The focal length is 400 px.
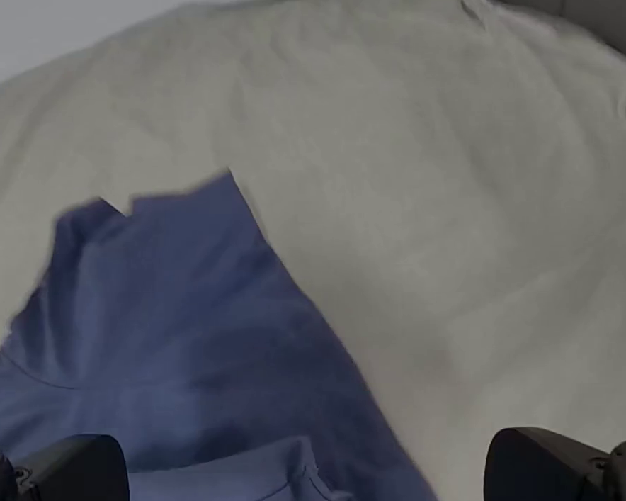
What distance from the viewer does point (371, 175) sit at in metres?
0.315

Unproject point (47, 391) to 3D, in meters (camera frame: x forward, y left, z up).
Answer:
(0.210, 0.168, -0.090)

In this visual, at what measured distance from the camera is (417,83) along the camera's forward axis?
1.301 ft

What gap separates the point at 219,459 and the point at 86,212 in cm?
19.2

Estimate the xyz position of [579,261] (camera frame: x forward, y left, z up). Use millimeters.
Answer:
(248, -191, -8)

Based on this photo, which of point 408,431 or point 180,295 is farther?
point 180,295

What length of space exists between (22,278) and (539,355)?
1.281ft

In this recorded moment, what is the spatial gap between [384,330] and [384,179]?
12.8cm

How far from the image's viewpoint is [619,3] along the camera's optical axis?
1.122 ft

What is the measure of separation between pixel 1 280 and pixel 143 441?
0.213m

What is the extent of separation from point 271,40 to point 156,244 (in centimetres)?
39.7

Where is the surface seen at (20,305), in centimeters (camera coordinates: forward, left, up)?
(26.5, 23.3, -4.4)

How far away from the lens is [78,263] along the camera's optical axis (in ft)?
0.802

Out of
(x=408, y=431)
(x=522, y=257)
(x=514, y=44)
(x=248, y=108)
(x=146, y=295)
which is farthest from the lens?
(x=514, y=44)

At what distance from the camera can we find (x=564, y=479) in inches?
2.53

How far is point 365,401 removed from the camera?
0.687ft

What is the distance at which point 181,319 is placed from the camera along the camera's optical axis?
0.233m

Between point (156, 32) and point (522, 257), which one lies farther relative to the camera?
point (156, 32)

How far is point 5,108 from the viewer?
509 millimetres

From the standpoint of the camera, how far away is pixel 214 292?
0.241 m

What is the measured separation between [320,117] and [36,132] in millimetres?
374

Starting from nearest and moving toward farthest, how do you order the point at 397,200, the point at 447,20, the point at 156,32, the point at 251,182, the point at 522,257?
the point at 522,257 < the point at 397,200 < the point at 251,182 < the point at 447,20 < the point at 156,32

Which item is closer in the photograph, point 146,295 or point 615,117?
point 146,295
